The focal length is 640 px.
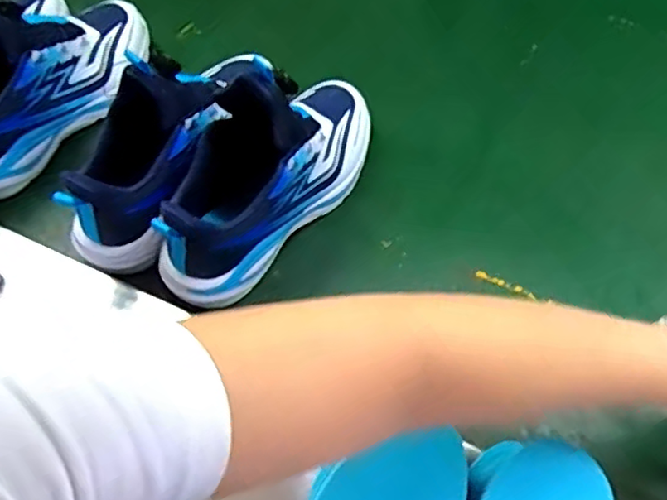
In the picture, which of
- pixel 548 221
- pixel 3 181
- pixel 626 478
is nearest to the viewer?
pixel 626 478

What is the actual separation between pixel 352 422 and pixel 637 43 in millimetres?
688

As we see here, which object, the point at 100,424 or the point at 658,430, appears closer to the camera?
the point at 100,424

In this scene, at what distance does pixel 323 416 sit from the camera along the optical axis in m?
0.29

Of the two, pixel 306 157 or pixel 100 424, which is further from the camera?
pixel 306 157

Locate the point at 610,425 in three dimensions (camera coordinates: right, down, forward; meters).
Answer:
(0.228, 0.145, 0.542)

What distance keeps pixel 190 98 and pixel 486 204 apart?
31.6 cm

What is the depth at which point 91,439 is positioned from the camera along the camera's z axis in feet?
0.70

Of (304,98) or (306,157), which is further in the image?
(304,98)

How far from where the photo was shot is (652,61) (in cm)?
78.1

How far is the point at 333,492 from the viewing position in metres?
0.41

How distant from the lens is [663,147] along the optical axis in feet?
2.40

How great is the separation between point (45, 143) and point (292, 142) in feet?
0.86

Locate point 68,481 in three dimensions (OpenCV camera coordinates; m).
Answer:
(-0.090, 0.078, 0.212)

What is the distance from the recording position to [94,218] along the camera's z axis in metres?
0.53

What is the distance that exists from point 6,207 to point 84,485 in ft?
1.63

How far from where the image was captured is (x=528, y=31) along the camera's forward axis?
79.0 cm

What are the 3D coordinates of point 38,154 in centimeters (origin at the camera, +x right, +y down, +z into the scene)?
(-29.1, -9.5, 61.9)

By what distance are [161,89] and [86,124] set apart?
0.653 ft

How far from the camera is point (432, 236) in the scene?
24.95 inches

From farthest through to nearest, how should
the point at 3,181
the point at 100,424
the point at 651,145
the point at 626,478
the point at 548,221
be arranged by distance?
the point at 651,145 > the point at 548,221 > the point at 3,181 > the point at 626,478 > the point at 100,424

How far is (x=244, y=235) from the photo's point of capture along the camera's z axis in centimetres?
53.6

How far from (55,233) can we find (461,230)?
391 mm
